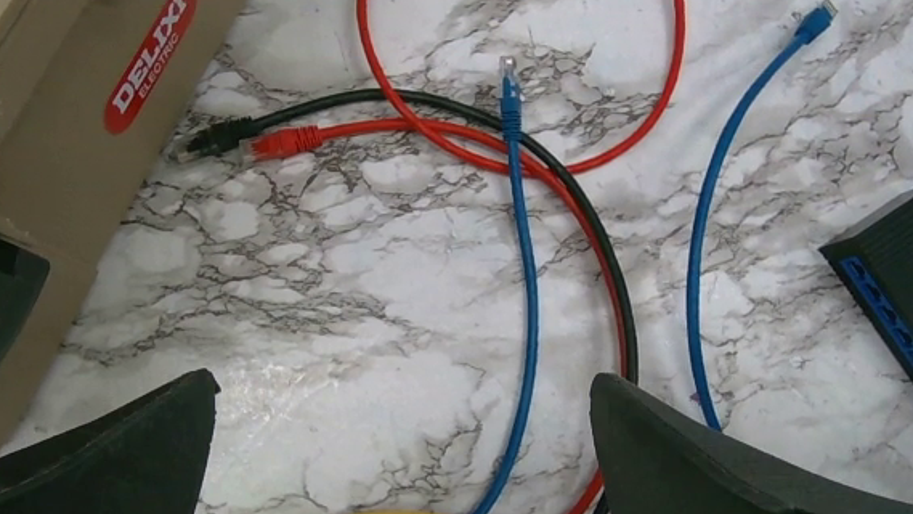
How far sideways must you move the gripper to be aligned with the dark ribbed box near [886, 259]?
right by 25.0 centimeters

How far forward of the tool tip is the dark ribbed box near [886, 259], along the tool axis?
15.2 centimeters

